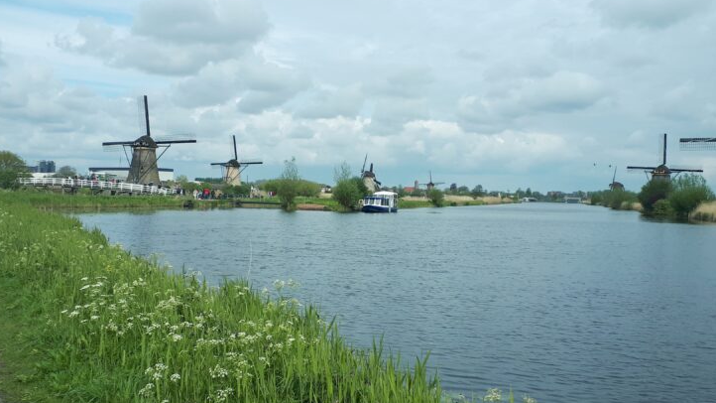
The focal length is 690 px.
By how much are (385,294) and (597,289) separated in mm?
7292

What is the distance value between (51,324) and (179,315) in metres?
1.53

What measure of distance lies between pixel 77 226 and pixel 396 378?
20623mm

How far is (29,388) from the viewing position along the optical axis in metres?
6.54

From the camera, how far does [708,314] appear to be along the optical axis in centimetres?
1807

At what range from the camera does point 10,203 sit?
37.5 m

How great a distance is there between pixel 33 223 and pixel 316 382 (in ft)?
58.3

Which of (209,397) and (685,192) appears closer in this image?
(209,397)

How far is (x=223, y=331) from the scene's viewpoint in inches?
314

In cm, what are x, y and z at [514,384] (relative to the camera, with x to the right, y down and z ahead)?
(250, 293, 1113)

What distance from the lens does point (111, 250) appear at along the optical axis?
15290 millimetres

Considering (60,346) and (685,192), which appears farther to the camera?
(685,192)

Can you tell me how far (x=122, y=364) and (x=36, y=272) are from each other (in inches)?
243

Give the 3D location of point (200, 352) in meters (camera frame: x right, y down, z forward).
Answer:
(-1.59, 1.53, 7.00)

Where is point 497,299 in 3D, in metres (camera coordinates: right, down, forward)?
(3.87, 2.71, 19.25)

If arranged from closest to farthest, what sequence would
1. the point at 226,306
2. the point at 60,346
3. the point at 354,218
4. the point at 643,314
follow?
the point at 60,346
the point at 226,306
the point at 643,314
the point at 354,218

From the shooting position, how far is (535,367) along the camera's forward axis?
1221 cm

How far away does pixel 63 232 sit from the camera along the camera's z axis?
60.1 ft

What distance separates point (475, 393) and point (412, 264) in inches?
676

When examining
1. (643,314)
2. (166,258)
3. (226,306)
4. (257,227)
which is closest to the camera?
(226,306)

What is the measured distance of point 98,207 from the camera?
6915cm

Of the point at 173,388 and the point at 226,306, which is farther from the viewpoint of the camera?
the point at 226,306

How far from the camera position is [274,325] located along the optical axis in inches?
331
